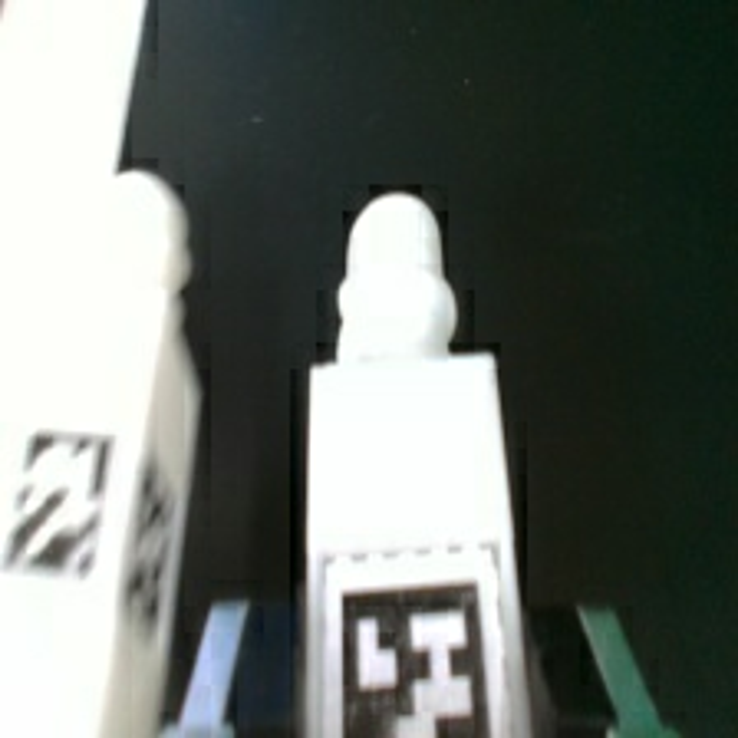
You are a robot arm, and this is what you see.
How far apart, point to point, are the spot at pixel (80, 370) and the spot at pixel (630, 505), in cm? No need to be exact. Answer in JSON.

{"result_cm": 14}

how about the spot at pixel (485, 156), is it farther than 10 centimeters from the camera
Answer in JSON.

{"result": true}

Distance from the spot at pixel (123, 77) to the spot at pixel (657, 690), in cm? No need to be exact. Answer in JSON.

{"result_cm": 20}

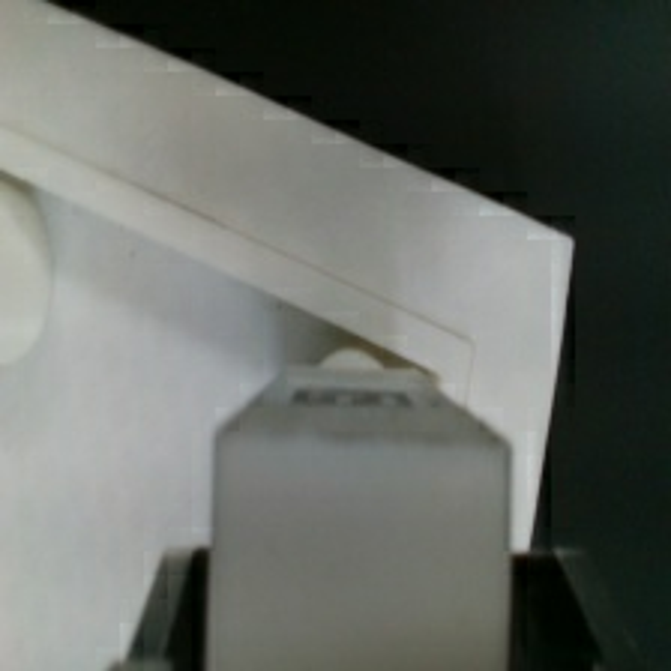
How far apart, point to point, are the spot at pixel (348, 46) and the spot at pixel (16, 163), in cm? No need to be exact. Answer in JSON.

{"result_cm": 9}

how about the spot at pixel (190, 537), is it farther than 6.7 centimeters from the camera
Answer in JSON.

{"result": true}

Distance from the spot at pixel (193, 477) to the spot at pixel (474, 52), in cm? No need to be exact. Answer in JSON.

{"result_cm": 11}

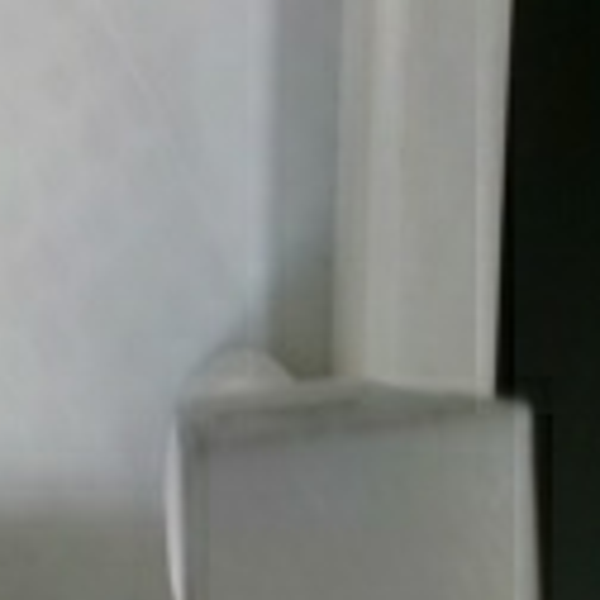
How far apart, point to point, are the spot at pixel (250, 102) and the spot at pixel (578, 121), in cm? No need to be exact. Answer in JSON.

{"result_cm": 8}

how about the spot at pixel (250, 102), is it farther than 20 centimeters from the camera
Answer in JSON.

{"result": false}

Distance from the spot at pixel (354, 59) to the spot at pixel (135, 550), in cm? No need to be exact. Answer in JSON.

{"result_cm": 8}

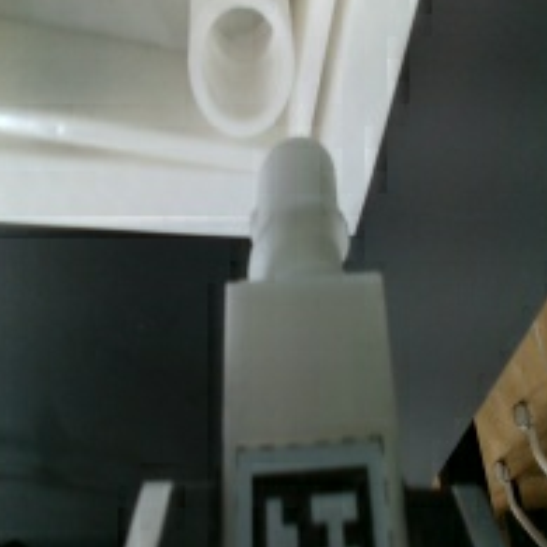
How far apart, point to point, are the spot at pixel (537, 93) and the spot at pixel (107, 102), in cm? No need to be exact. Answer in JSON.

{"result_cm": 17}

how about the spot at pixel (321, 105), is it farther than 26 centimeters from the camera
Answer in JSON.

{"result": false}

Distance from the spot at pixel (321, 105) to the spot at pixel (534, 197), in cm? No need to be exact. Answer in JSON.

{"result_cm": 14}

